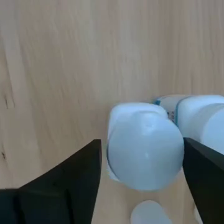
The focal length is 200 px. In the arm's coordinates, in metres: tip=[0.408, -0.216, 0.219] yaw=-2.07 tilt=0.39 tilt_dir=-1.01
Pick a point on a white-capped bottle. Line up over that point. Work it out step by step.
White-capped bottle: pixel (142, 146)
Going straight down, the gripper lands at: (140, 147)
Offset right in the picture ≈ -0.003 m
Offset up in the picture ≈ 0.003 m
Picture right, in the arm's axes = (cos(yaw), sin(yaw)) = (cos(-2.07), sin(-2.07)) = (-0.479, -0.878)
Picture up, in the arm's axes = (-sin(yaw), cos(yaw)) = (0.878, -0.479)
Move = offset right × picture right + offset up × picture up = -0.003 × (-0.479, -0.878) + 0.003 × (0.878, -0.479) = (0.004, 0.001) m
New position = tip + move = (0.408, -0.216) + (0.004, 0.001) = (0.412, -0.215) m
Length of the move = √(0.004² + 0.001²) = 0.004 m
Lined up already (within 0.02 m)? 0.004 < 0.02, so yes
